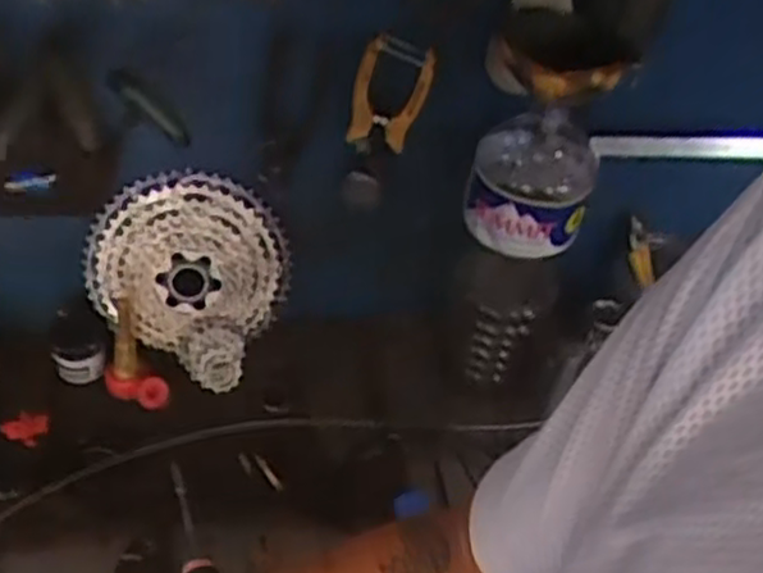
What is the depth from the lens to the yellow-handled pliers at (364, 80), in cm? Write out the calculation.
Edge pixels: (392, 36), (359, 146)
Physical size across the line of sight ≈ 9.7 cm
Size in the image = √((392 − 359)² + (146 − 36)²) = 115 px
Focal length ≈ 920 px
Distance from the camera = focal length × physical size ÷ size in the image = 920 × 9.7 ÷ 115 = 77.6 cm
